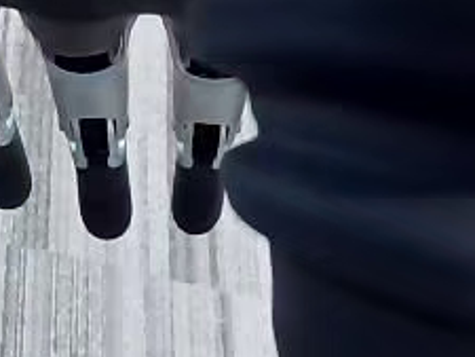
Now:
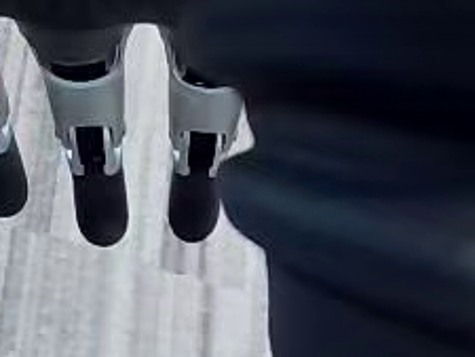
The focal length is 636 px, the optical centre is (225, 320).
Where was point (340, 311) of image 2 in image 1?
on the gripper
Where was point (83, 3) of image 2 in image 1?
on the gripper
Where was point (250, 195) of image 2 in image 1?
on the gripper
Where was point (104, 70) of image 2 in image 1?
on the gripper
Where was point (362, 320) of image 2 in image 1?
on the gripper
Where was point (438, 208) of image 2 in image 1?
on the gripper
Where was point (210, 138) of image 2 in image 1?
on the gripper
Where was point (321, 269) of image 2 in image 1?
on the gripper
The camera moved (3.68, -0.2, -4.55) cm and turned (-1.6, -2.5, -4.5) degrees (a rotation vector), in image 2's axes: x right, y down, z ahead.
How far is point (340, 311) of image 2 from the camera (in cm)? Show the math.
Same point in image 1: it moves with the camera, so can't triangulate
Depth by eye: about 5.7 cm
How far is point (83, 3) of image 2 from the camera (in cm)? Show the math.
Same point in image 1: it moves with the camera, so can't triangulate
Depth by eye: about 8.3 cm
